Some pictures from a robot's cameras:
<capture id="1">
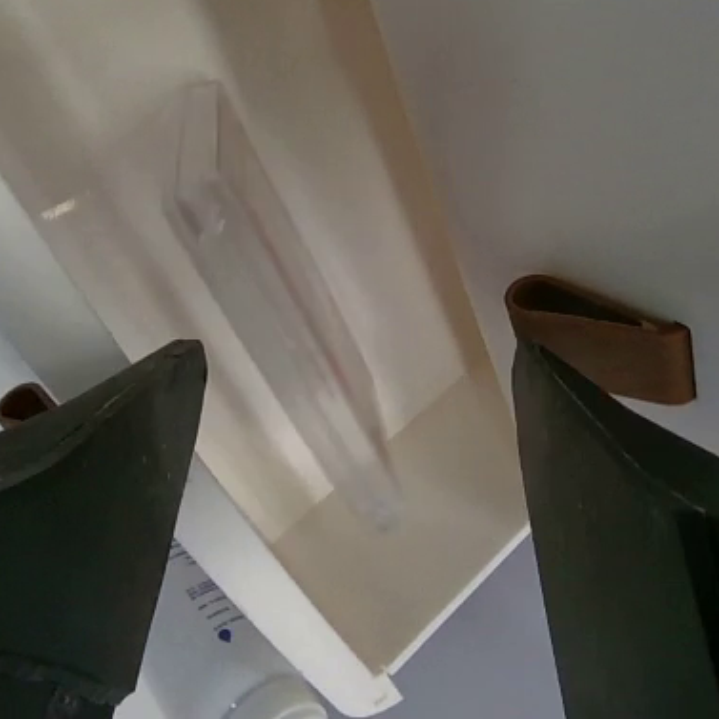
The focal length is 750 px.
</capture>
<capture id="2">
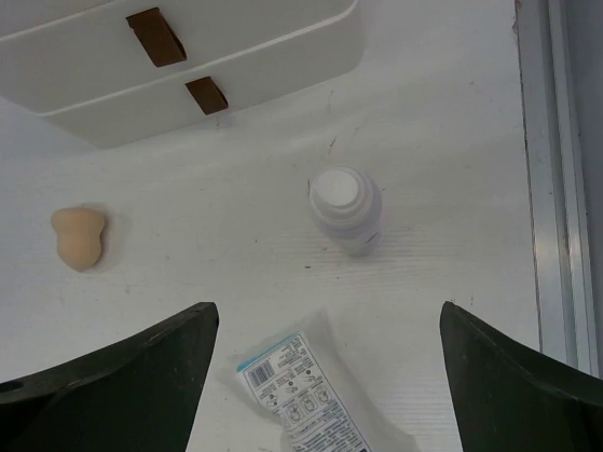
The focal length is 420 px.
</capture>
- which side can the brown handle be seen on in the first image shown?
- Right
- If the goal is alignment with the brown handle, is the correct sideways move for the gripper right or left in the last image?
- Left
